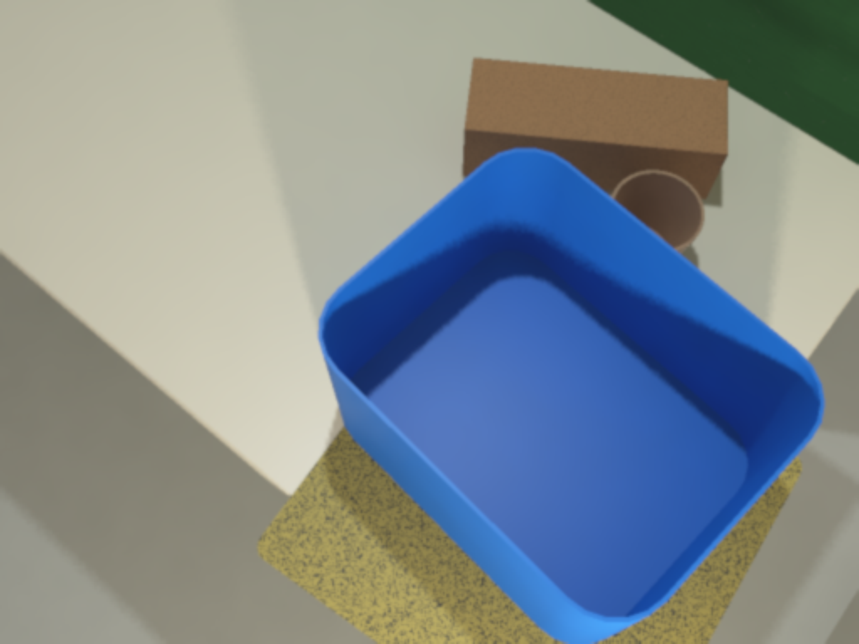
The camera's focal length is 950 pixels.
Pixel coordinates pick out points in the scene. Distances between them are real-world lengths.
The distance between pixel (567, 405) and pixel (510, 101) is 29.5 cm.
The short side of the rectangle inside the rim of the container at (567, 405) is 25.1 cm.
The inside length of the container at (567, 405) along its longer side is 32.1 cm.
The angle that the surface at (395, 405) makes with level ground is 0°.
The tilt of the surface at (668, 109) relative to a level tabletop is 0°.
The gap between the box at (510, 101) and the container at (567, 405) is 7.9 cm.
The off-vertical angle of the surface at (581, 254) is 0°.
